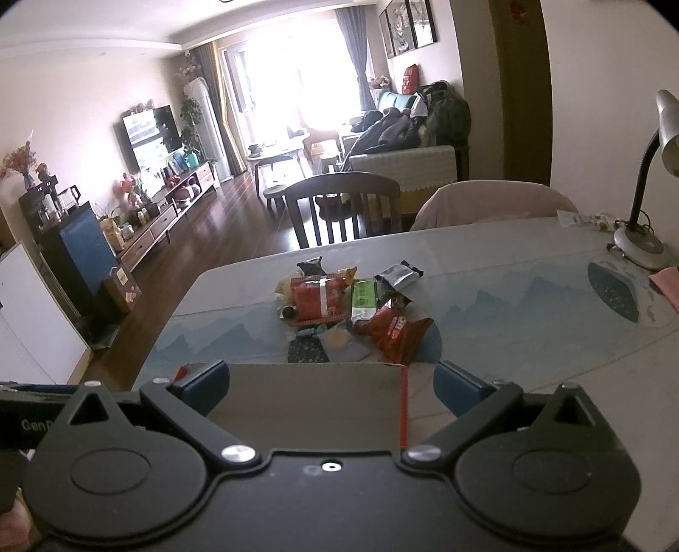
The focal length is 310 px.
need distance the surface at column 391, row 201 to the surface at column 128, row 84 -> Approximately 3.71 metres.
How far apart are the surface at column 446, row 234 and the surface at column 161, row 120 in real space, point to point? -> Approximately 4.11 metres.
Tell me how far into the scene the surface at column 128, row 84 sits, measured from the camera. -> Approximately 2.57 metres.
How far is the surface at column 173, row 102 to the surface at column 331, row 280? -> Approximately 4.66 metres.
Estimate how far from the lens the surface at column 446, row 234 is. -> Approximately 0.71 metres.
